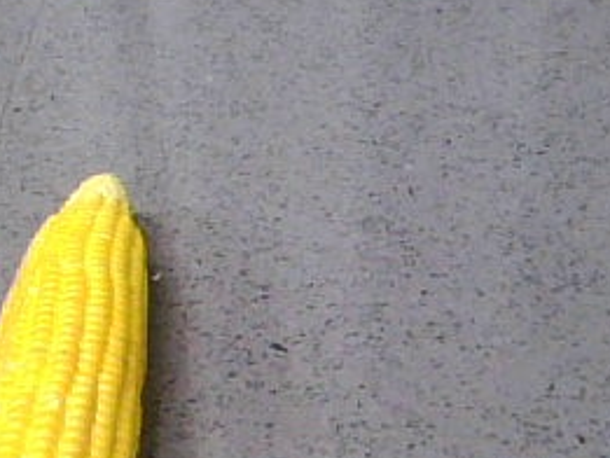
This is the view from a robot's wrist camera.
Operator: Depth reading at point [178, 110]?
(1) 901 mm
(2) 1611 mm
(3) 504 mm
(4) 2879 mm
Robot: 3
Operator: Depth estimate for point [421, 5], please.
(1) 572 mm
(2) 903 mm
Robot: 1
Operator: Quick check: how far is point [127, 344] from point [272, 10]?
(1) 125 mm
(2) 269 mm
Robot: 2
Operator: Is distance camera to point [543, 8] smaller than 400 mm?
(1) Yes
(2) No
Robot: 2
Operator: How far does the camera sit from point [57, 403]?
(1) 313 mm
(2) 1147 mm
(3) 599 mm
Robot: 1
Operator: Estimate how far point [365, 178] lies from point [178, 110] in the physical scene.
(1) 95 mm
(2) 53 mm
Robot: 1
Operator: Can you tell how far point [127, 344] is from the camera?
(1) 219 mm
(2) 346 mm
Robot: 2
